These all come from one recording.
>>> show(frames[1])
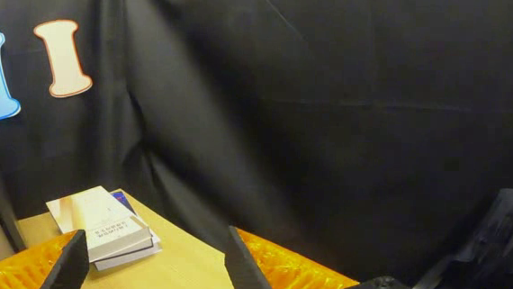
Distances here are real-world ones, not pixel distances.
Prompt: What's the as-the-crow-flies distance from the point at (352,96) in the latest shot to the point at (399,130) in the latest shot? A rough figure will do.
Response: 147 millimeters

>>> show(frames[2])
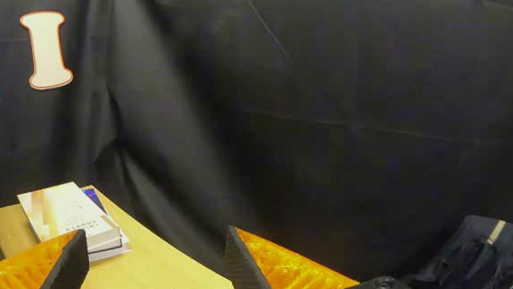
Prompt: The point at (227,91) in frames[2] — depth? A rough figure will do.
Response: 779 millimeters

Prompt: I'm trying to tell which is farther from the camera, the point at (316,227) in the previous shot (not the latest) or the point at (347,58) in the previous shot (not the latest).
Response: the point at (316,227) in the previous shot (not the latest)

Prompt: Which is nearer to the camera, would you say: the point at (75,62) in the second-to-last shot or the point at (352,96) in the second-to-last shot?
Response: the point at (352,96) in the second-to-last shot

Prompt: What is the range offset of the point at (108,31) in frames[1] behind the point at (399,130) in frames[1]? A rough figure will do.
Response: 259 millimeters

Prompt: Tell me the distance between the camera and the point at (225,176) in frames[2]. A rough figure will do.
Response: 910 millimeters

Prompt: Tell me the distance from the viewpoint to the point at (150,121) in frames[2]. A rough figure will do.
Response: 925 millimeters

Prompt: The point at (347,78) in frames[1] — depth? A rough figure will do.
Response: 635 millimeters

